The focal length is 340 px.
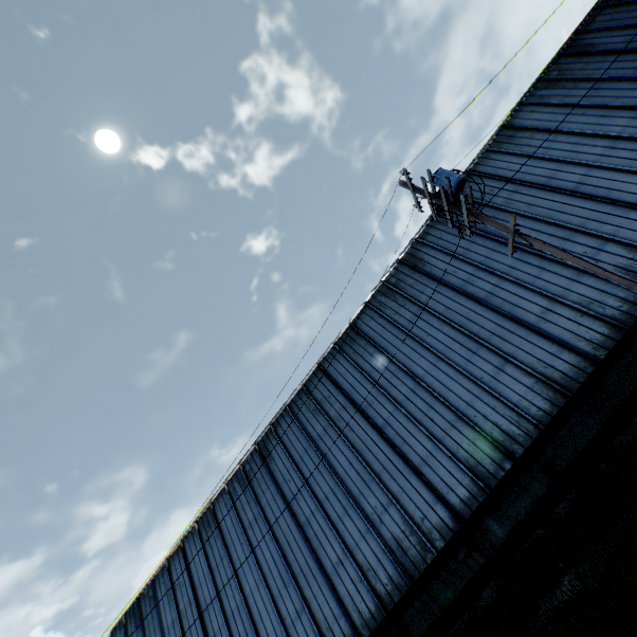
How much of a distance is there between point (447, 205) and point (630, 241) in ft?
25.4

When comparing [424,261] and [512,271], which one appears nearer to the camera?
[512,271]

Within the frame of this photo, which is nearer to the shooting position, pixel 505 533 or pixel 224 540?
pixel 505 533

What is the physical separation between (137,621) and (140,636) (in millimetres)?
798

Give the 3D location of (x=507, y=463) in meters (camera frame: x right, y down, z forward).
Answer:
(6.64, 5.09, 11.91)

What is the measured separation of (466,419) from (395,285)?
746cm

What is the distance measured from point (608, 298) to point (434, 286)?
6.47 metres

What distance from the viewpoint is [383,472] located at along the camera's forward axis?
1438cm

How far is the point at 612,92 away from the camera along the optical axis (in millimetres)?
14640

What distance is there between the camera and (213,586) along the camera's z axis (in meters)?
17.3

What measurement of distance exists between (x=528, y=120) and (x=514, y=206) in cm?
518

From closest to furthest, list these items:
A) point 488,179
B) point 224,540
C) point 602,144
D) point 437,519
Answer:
point 437,519 → point 602,144 → point 488,179 → point 224,540

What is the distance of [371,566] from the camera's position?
1328 centimetres

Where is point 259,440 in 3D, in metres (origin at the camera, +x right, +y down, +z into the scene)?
(-3.27, 6.85, 19.18)

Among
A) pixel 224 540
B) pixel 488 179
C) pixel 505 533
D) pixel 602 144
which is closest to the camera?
pixel 505 533

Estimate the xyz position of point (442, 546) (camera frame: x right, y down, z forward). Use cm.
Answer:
(443, 807, 1210)

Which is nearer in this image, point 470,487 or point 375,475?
point 470,487

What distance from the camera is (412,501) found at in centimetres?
1330

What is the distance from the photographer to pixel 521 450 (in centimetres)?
1182

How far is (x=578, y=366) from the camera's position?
38.5 feet

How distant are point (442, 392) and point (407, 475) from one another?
366 centimetres

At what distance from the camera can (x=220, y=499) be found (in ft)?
63.2

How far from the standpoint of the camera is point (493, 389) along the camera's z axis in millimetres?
13042
